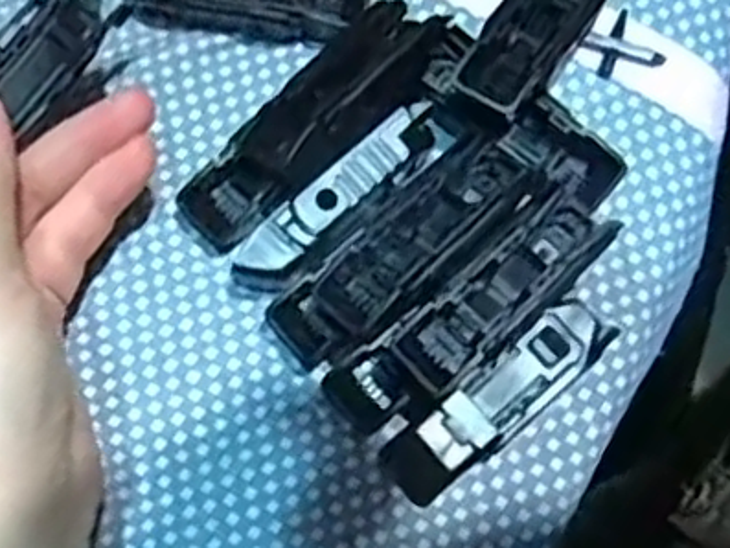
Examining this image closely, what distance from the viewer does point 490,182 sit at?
271 millimetres

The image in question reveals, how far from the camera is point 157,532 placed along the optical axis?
0.268 m

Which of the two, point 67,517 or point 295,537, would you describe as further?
point 295,537

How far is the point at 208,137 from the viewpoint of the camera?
29.2 centimetres

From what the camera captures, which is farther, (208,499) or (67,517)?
(208,499)

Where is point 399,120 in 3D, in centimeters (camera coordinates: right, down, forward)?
(0.9, -4.0, 27.1)

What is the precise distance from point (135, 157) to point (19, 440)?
0.277 ft

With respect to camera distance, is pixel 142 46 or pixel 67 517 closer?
pixel 67 517

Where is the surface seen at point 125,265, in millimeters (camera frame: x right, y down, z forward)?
(-65, -2, 283)

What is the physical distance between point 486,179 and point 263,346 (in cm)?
7.3

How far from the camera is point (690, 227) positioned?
288mm

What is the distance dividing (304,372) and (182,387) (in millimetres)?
32

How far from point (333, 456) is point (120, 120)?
0.101m

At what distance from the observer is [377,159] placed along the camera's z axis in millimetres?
266

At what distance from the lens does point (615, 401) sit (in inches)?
10.85

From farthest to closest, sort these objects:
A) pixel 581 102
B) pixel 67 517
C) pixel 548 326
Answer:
pixel 581 102, pixel 548 326, pixel 67 517

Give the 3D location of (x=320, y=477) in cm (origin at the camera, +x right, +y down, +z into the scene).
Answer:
(-1.1, 5.3, 27.0)

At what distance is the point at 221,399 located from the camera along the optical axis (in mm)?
275

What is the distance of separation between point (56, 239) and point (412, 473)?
10.7cm

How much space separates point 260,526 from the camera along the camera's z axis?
268mm

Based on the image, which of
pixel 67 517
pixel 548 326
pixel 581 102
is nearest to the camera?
pixel 67 517

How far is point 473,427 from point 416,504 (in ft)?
0.089

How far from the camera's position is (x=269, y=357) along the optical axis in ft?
0.909
